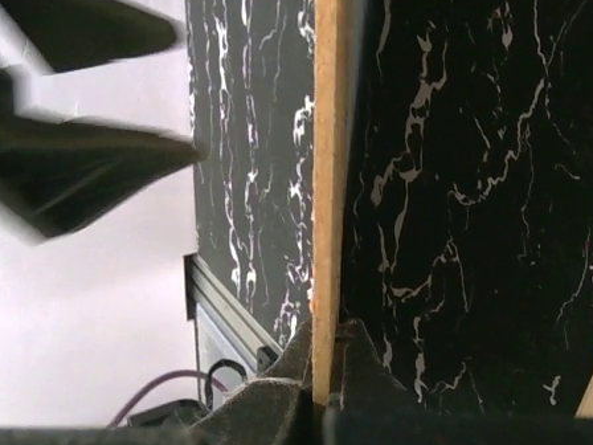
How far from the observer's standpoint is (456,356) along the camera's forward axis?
1.030ft

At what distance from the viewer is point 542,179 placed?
9.68 inches

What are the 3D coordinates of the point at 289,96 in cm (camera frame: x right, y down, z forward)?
(-0.4, -9.5, 44.6)

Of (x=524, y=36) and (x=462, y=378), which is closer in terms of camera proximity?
(x=524, y=36)

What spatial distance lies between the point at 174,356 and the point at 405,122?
1.820ft

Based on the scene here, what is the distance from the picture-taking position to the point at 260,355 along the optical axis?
57.8cm

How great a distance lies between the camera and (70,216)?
278mm

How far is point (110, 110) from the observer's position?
63.5 cm

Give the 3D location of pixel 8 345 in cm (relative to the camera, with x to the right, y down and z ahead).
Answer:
(-31.9, 13.8, 66.9)

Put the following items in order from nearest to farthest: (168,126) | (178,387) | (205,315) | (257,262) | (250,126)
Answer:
(250,126)
(257,262)
(168,126)
(205,315)
(178,387)

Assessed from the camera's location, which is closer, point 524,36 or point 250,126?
point 524,36

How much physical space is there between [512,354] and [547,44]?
14.6 centimetres

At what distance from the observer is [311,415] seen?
85 millimetres

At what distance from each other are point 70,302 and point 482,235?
543 mm

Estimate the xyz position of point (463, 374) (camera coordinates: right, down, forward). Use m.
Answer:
(0.094, 0.085, 0.309)

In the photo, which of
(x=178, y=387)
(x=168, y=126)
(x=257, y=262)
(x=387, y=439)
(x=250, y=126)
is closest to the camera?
(x=387, y=439)

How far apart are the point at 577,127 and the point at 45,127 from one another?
0.702 feet

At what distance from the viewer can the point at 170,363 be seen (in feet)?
2.546

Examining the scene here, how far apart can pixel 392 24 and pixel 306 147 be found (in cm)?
13.0

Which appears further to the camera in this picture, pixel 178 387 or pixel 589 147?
pixel 178 387

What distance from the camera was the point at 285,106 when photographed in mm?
454

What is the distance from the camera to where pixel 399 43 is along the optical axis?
0.323m

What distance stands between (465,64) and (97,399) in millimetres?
648
